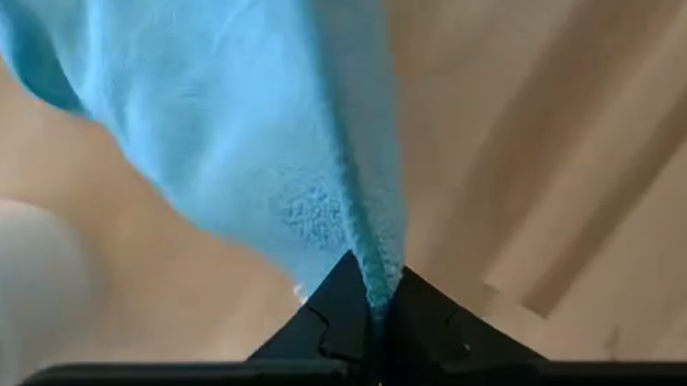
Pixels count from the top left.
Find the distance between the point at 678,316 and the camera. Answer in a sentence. The estimated depth of the point at 678,316 from the camera is 24.8 cm.
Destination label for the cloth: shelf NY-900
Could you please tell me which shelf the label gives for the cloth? The label gives shelf NY-900 for the cloth.
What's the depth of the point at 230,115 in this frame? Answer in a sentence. In camera coordinates, the point at 230,115 has a depth of 20.4 cm.
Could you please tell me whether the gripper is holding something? Yes, the gripper is holding a piece of cloth.
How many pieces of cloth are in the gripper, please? There is one piece of cloth in the gripper.
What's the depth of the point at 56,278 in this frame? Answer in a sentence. The point at 56,278 is at a depth of 20.9 cm.
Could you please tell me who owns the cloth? Sorry, the photo can't tell me that.
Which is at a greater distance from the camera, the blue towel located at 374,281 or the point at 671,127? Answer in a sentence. In terms of distance to the camera, between the blue towel located at 374,281 and the point at 671,127 the larger belongs to the point at 671,127.
